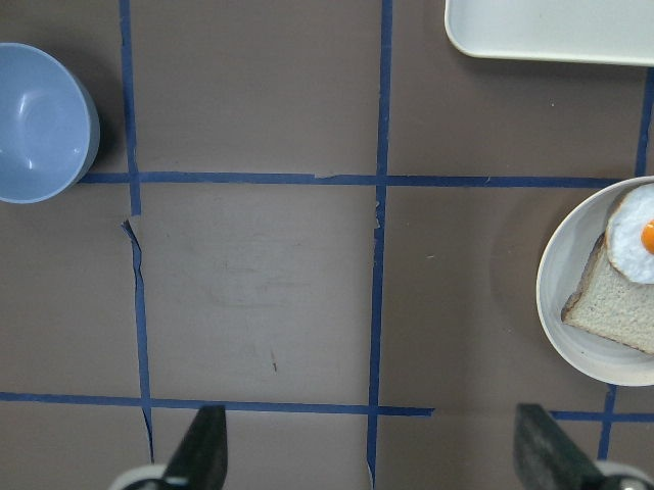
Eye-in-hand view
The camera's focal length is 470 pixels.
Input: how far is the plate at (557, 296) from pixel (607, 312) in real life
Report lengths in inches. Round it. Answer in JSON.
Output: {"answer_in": 2}
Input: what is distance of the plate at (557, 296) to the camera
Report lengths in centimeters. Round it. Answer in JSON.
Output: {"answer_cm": 46}
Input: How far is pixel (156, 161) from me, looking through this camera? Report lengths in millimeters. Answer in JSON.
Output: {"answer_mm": 457}
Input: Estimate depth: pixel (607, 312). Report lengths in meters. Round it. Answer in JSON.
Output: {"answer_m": 0.45}
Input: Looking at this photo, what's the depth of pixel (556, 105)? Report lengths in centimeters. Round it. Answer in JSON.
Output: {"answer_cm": 43}
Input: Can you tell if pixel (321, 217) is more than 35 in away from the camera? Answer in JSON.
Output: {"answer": false}
